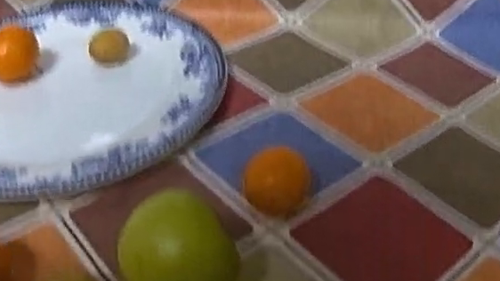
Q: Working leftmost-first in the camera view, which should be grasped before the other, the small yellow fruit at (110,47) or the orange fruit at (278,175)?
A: the small yellow fruit
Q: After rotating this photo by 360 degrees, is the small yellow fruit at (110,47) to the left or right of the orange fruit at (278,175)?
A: left
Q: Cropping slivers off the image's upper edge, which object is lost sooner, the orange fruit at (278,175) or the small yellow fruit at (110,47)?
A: the small yellow fruit
